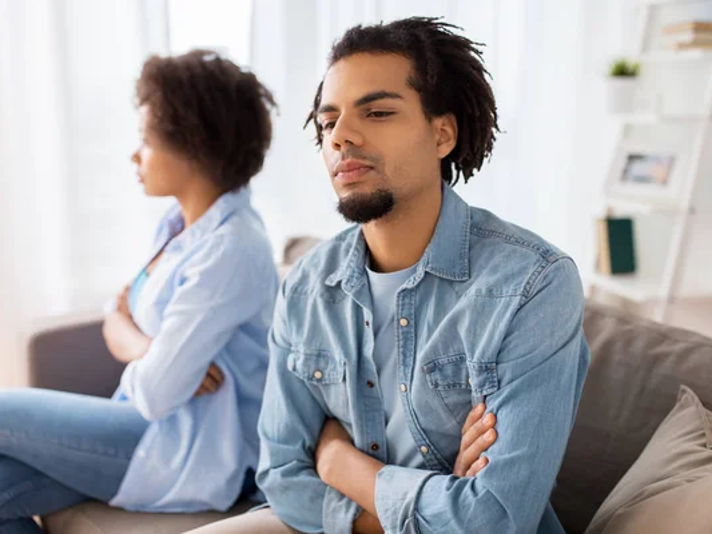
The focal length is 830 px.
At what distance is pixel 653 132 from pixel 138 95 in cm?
235

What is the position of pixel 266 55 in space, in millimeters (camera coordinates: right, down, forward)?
(-329, -778, 3043)

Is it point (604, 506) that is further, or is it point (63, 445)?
point (63, 445)

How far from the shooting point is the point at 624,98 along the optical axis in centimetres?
326

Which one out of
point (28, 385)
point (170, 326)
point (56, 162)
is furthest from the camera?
point (56, 162)

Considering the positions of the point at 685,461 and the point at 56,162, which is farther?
the point at 56,162

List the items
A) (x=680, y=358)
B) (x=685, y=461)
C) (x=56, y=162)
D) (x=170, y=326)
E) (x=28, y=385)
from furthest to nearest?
(x=56, y=162)
(x=28, y=385)
(x=170, y=326)
(x=680, y=358)
(x=685, y=461)

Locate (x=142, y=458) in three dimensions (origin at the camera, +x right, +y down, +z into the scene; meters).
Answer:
(-0.43, 0.39, 1.67)

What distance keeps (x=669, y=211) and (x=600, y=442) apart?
6.01 ft

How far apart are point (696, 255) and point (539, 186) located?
2.39 feet

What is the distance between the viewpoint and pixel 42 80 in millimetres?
2623

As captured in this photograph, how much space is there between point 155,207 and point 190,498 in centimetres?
145

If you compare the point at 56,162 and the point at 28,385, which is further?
the point at 56,162

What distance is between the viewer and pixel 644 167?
3.19 meters

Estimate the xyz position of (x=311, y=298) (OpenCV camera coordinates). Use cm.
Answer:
(-7, 5, 137)

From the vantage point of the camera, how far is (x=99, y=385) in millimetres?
2131

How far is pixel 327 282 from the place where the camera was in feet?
4.42

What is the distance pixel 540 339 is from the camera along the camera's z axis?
1.11 m

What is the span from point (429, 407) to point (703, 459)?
0.38 meters

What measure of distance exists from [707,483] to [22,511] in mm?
1314

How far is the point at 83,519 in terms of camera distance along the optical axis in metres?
1.65

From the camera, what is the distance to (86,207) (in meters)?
2.77

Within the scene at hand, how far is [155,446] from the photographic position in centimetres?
168
